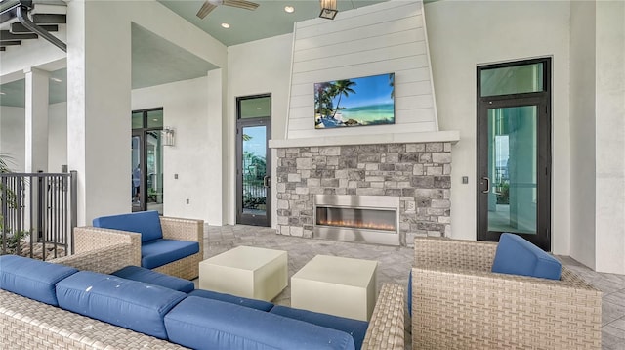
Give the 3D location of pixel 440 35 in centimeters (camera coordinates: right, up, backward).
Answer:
(204, 221, -445)

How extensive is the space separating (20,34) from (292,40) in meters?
4.21

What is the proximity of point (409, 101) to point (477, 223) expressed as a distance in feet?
7.04

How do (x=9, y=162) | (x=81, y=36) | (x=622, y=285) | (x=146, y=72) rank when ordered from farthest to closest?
(x=9, y=162) > (x=146, y=72) > (x=81, y=36) > (x=622, y=285)

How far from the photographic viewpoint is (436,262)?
2178 millimetres

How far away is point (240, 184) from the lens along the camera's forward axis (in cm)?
606

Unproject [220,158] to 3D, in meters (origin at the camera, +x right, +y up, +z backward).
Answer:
(-1.96, 0.34, -5.94)

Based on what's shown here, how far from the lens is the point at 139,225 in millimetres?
2988

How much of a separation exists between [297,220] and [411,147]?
229 cm

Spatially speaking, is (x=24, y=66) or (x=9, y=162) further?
(x=9, y=162)

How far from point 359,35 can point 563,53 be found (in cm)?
288

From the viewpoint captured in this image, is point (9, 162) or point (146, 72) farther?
point (9, 162)

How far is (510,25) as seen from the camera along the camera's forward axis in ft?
13.4

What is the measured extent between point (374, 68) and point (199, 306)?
4462 mm

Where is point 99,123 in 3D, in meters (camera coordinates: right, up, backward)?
(-2.76, 0.66, -3.62)

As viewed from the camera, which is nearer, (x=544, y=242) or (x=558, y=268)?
(x=558, y=268)

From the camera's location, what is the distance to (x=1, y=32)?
4.39m

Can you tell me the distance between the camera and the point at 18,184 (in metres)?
3.20

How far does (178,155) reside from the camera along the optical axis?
658 cm

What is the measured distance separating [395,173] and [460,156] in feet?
3.39

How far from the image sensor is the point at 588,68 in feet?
11.2

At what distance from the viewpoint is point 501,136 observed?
13.8ft

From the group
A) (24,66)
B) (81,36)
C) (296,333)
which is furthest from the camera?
(24,66)
